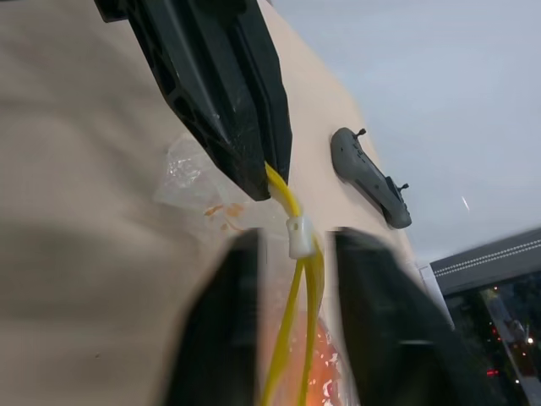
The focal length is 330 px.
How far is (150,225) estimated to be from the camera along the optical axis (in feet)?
0.570

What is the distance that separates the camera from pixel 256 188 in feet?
0.357

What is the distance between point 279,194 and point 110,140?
0.378 feet

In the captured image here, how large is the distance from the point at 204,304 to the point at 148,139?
15.4 cm

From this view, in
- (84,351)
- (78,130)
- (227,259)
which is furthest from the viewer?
(78,130)

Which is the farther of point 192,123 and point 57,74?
point 57,74

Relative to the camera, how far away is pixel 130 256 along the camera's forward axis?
0.514 feet

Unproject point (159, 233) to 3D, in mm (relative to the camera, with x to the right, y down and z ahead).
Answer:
(-56, 16, 176)

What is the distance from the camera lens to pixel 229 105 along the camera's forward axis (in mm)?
92

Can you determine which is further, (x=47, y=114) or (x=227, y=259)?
(x=47, y=114)

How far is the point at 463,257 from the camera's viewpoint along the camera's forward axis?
777 millimetres

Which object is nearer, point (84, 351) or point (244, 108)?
point (244, 108)

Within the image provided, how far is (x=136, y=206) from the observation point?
0.171 metres

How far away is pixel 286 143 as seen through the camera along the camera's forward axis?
114 mm

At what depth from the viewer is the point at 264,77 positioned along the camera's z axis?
102 mm

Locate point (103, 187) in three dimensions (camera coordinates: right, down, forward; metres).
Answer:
(-0.079, -0.007, 0.162)

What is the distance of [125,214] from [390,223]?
0.493 meters

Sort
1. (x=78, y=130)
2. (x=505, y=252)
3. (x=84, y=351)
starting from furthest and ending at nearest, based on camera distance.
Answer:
1. (x=505, y=252)
2. (x=78, y=130)
3. (x=84, y=351)

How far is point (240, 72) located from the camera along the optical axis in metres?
0.097

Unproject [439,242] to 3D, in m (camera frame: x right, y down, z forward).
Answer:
(0.421, 0.096, 0.801)

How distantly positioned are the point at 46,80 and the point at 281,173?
0.134 meters

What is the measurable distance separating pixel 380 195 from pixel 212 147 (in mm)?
432

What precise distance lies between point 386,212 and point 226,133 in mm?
506
